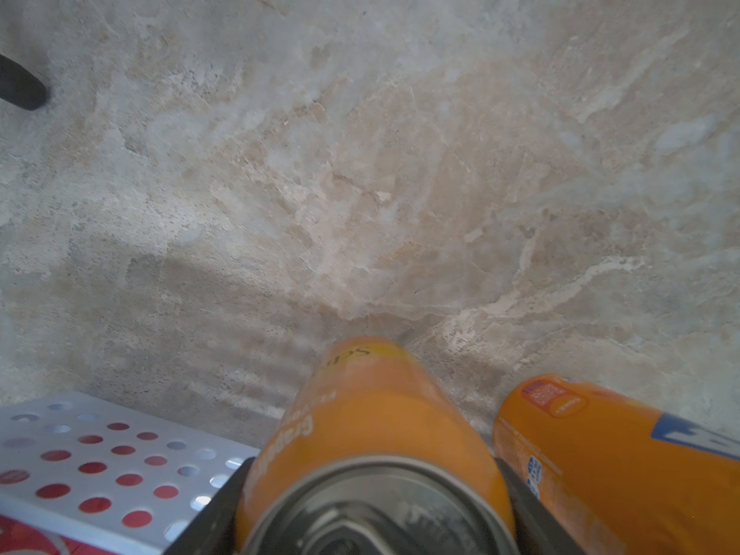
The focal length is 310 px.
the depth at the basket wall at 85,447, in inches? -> 5.0 inches
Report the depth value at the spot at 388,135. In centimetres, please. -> 18.0 centimetres
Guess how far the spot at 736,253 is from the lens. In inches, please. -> 7.0 inches
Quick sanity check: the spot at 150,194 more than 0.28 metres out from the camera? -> nope
